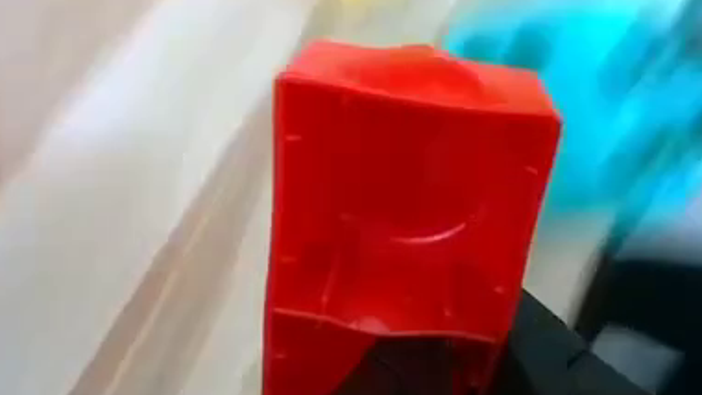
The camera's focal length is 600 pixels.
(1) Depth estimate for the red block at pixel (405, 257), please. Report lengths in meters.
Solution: Estimated at 0.08 m.
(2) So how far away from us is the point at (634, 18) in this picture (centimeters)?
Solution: Its depth is about 18 cm.
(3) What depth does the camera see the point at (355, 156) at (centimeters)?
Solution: It's roughly 7 cm from the lens.
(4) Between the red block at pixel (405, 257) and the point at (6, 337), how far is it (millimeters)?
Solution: Straight line: 136 mm.
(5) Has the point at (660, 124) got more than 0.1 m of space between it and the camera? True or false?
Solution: True
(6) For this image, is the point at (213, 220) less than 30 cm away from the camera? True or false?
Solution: True
